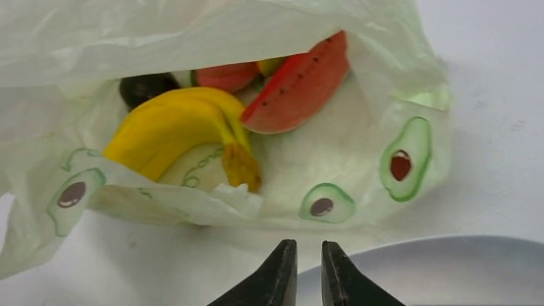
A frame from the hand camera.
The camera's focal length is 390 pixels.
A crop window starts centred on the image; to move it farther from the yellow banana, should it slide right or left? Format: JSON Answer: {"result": "right"}
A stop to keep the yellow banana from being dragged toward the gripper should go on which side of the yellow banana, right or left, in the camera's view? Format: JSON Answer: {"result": "right"}
